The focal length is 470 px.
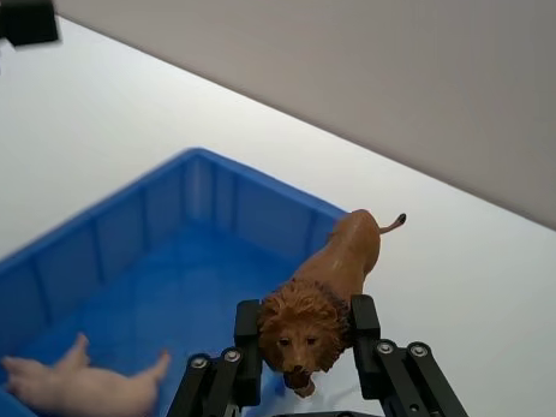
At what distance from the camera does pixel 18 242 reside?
0.409m

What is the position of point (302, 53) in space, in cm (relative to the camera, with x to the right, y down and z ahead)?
(3.1, -19.7, 59.4)

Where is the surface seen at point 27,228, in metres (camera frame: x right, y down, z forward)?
(-0.220, 0.018, 0.421)

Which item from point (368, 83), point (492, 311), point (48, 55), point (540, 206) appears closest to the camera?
point (492, 311)

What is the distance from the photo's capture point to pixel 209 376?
147 millimetres

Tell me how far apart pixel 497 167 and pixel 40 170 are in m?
0.489

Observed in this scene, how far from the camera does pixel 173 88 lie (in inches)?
25.79

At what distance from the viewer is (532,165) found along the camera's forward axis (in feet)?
1.632

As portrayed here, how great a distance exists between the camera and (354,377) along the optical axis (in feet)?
1.110

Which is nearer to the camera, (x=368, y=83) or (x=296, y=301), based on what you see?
(x=296, y=301)

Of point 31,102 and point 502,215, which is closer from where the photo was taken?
point 502,215

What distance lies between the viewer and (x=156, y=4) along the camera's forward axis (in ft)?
2.262

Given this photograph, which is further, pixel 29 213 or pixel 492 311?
pixel 29 213

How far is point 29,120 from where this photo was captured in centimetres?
54.9

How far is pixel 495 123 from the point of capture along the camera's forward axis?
49.9 cm

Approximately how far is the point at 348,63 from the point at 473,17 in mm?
152

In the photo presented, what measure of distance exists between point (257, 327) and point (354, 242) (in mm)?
56

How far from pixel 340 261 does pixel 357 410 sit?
0.596 feet

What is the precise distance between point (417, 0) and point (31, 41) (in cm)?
41.7

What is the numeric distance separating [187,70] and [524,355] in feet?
1.893

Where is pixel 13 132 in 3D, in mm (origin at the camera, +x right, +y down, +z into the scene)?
(-293, -84, 527)

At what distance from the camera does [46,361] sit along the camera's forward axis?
12.45 inches

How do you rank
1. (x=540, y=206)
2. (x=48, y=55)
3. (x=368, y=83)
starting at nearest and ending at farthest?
(x=540, y=206), (x=368, y=83), (x=48, y=55)
